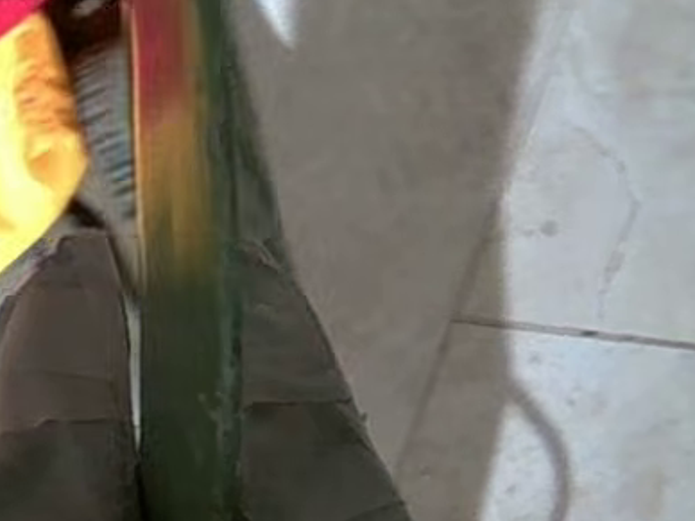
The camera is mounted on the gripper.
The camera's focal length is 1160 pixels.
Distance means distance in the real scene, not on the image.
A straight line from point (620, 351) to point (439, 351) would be 0.081 metres long.
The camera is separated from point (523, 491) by 0.583 metres.
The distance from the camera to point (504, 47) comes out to 0.474 metres.
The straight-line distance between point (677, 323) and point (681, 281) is 0.021 metres.
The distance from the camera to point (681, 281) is 0.546 metres.
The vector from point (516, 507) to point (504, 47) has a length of 0.232 metres.
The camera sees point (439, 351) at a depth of 0.536 metres.
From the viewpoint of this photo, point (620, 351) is 0.556 metres away.
